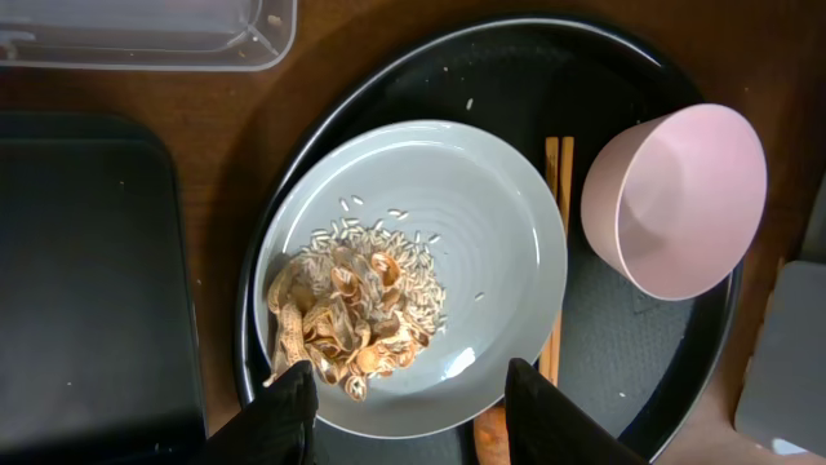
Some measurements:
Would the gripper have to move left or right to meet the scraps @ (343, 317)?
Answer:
left
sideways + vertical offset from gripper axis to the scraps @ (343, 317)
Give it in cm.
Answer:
The gripper should go 3.6 centimeters to the left and 6.5 centimeters down.
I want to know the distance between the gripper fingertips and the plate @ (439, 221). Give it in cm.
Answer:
It's 16.1 centimeters.
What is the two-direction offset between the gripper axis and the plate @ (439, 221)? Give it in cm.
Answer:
To center the plate @ (439, 221) on the tool axis, the gripper moves 1.5 centimeters to the right and 3.1 centimeters down.
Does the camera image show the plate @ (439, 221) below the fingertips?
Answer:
No.
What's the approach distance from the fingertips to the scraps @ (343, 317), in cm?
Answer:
Still 10.9 centimeters.
